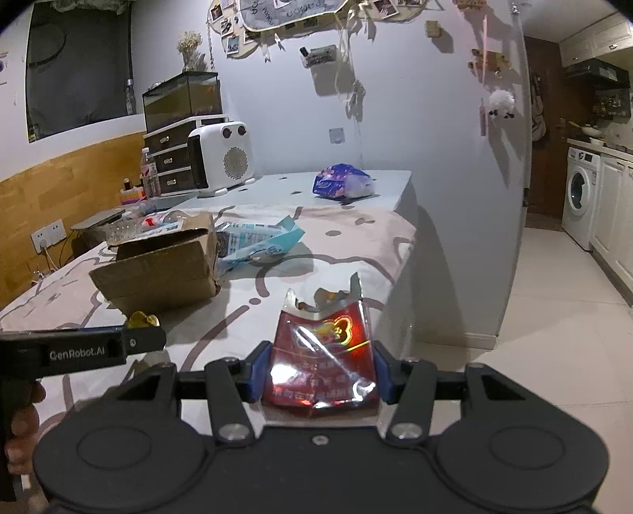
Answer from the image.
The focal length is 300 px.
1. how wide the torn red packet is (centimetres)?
Around 4.4 cm
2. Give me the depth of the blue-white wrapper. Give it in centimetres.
Around 36.0 cm
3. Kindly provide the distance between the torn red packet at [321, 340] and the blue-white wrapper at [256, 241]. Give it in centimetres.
Around 25.5 cm
